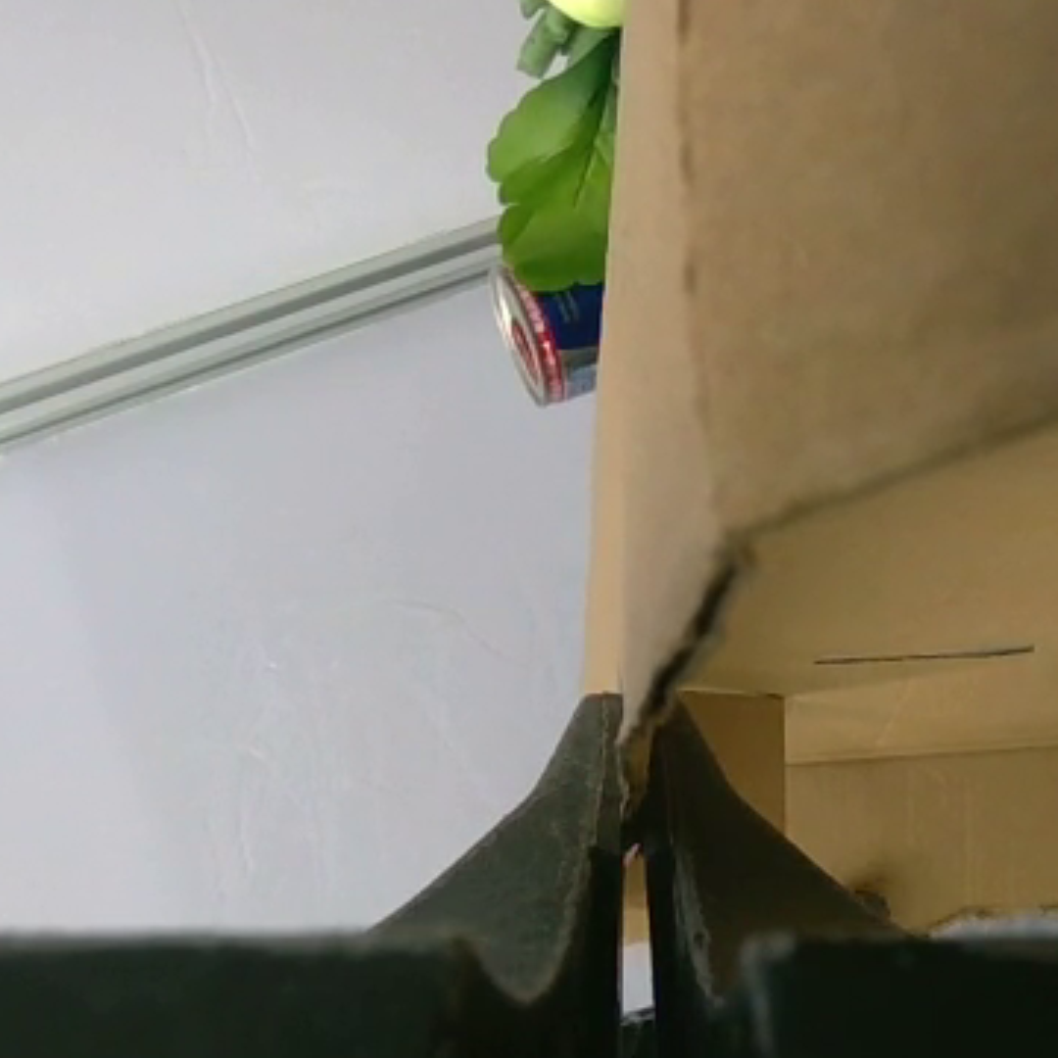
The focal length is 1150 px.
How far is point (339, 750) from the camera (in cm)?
69.8
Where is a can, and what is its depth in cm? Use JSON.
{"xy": [553, 327], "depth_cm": 38.4}
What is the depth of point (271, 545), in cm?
72.6
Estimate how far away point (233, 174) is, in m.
0.618
